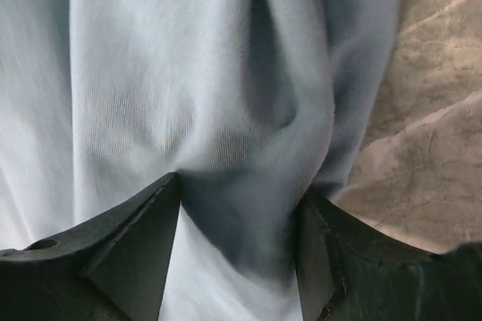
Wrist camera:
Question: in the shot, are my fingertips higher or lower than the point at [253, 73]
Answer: lower

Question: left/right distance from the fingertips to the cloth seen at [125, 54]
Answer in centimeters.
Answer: left: 4.3

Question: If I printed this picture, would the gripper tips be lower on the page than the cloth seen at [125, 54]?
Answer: yes

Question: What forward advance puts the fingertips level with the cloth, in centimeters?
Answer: 3.5

